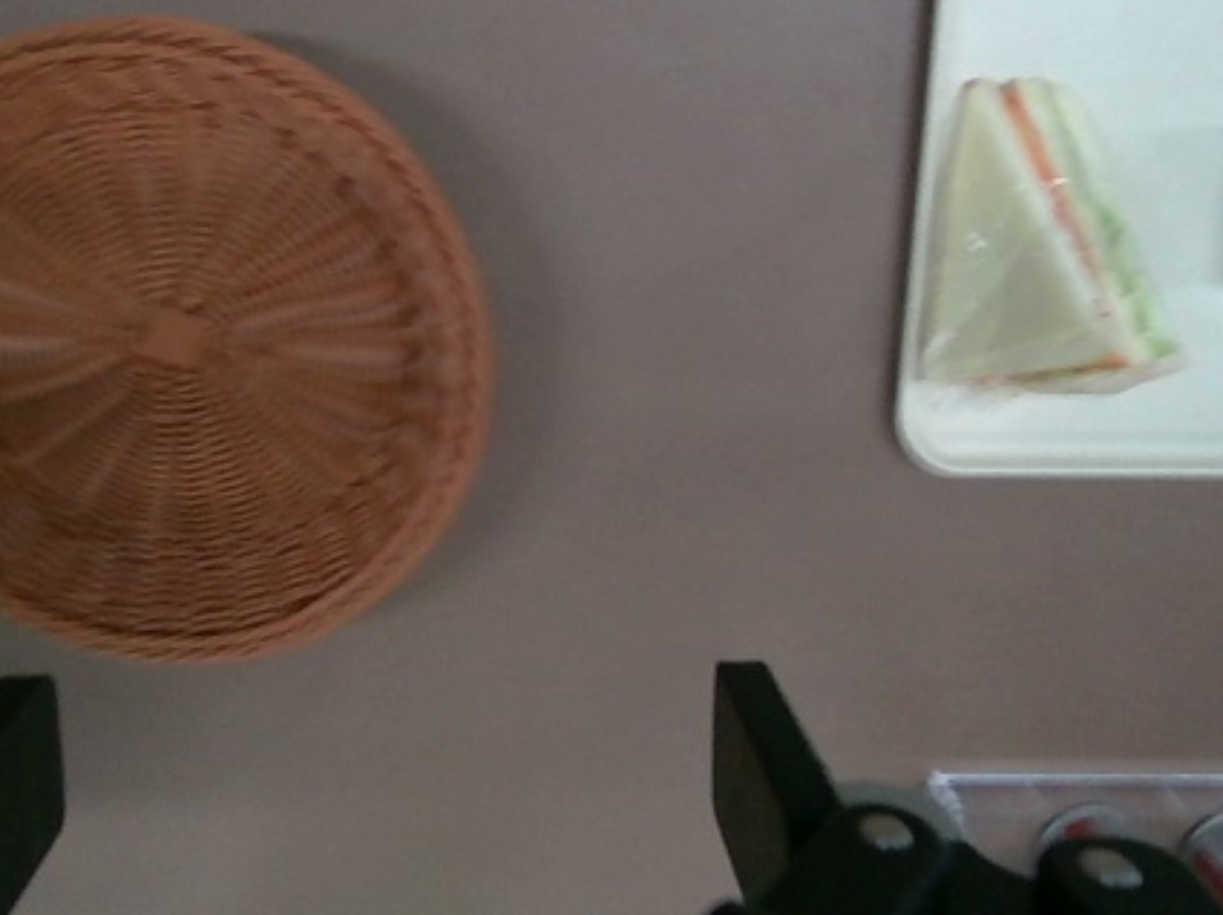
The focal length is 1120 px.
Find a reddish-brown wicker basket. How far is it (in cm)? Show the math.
Position in the image: (162, 340)
Opposite edges: (156, 21), (156, 657)
Size in the image = 657 - 21 = 636 px
True size ≈ 29.1 cm
Distance from the camera = focal length · true size / size in the image = 1120 · 29.1 / 636 = 51.2 cm
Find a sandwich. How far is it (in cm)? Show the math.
Position in the image: (1043, 303)
Opposite edges: (1050, 82), (1050, 389)
Size in the image = 389 - 82 = 307 px
True size ≈ 14.7 cm
Distance from the camera = focal length · true size / size in the image = 1120 · 14.7 / 307 = 53.6 cm
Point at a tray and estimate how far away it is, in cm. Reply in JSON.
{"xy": [1198, 30], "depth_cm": 51.1}
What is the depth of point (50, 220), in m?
0.513
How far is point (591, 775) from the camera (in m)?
0.607
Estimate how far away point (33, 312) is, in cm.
52.4
